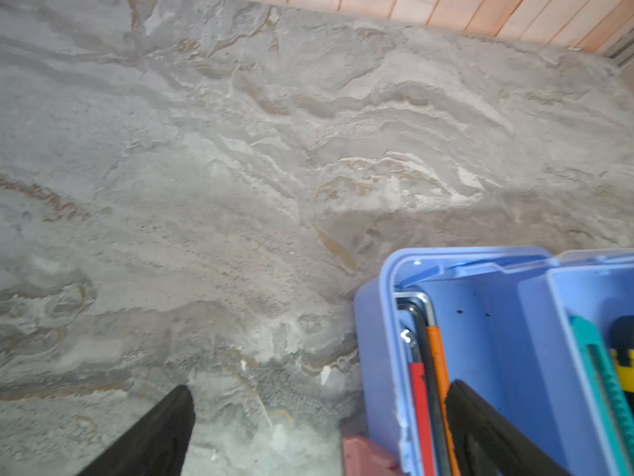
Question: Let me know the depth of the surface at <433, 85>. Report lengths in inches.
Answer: about 13.5 inches

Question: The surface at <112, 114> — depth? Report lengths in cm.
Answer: about 23.0 centimetres

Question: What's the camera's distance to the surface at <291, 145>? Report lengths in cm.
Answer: about 26.2 centimetres

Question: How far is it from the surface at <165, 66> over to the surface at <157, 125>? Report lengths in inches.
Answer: about 2.4 inches

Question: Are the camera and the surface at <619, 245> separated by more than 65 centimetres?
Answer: no

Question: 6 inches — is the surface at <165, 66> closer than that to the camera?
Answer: no

